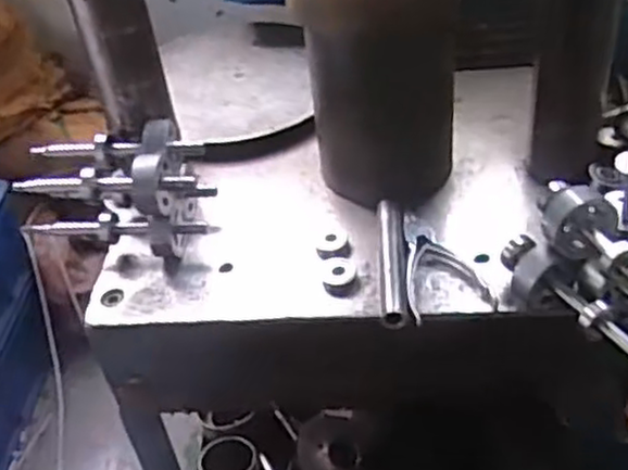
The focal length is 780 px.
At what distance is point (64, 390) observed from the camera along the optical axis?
119.0 centimetres

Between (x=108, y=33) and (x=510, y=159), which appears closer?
(x=108, y=33)

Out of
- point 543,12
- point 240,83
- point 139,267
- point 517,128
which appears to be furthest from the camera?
point 240,83

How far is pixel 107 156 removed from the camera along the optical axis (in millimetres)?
716

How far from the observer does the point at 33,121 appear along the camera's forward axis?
127.0 cm

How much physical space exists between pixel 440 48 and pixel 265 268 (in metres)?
0.249

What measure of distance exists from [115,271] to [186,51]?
0.368m

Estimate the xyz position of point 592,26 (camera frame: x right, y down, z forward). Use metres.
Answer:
(0.232, -0.174, 0.649)

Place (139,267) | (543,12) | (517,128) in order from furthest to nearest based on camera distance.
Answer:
(517,128), (139,267), (543,12)

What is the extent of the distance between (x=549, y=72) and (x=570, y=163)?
0.095 m

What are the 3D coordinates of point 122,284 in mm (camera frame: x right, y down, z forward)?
(-173, 45, 704)

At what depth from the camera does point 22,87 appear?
126.8cm

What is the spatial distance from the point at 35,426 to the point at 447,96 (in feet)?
2.643

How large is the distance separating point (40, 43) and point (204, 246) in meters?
0.768

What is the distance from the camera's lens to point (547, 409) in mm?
740

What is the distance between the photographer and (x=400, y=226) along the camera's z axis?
2.303ft

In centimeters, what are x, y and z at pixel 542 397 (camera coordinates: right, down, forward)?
(21.7, 15.5, 74.6)

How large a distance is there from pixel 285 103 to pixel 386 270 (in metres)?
0.284

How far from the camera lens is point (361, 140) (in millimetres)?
710

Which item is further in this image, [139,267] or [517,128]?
[517,128]

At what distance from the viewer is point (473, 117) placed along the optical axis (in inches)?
32.90

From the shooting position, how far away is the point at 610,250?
0.547 metres

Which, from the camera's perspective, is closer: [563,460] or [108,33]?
[108,33]
